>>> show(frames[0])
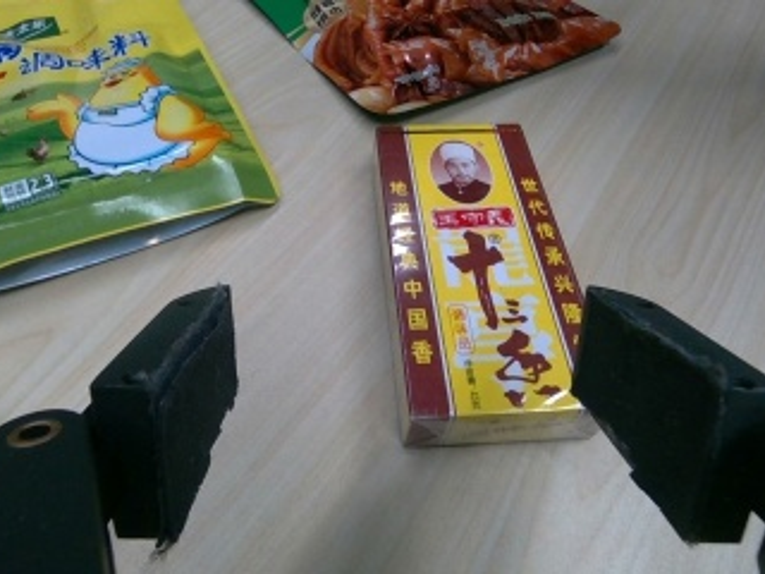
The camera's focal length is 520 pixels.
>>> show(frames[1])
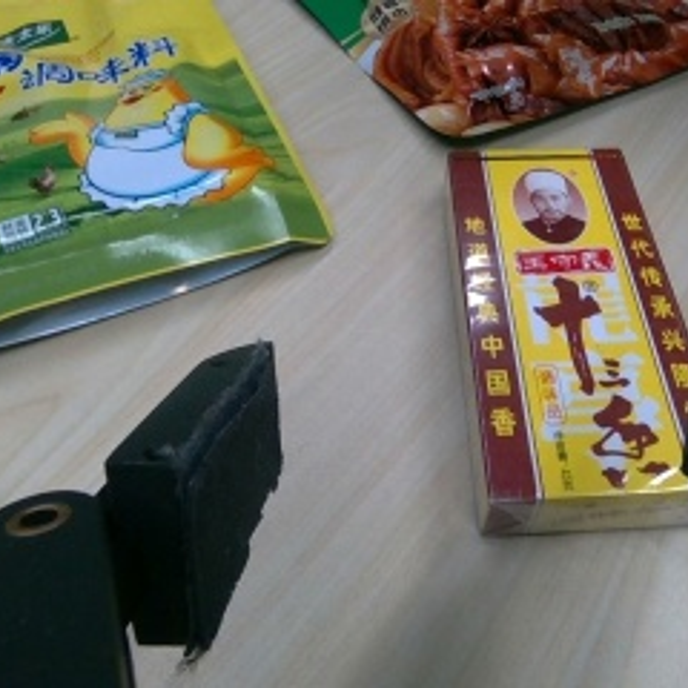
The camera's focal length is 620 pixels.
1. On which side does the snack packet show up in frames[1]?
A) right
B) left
B
